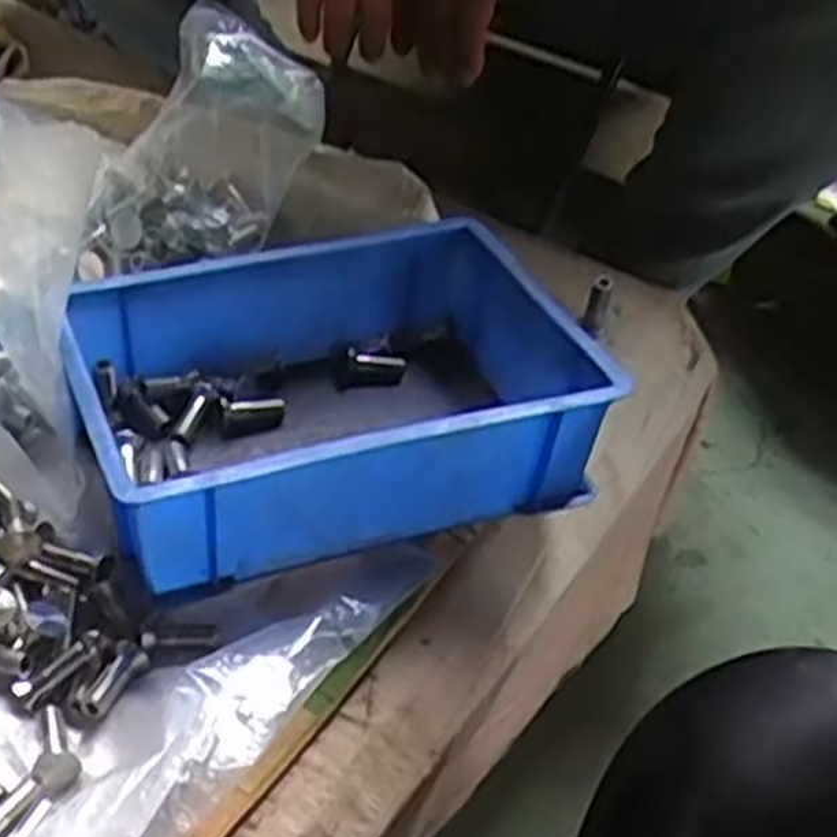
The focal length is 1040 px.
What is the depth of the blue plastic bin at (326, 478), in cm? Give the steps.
Edges: (94, 457), (603, 350)
Physical size ≈ 25.8 cm
Size in the image = √((603 - 94)² + (457 - 350)²) = 520 px
Distance = focal length × physical size / size in the image = 1040 × 25.8 / 520 = 51.6 cm
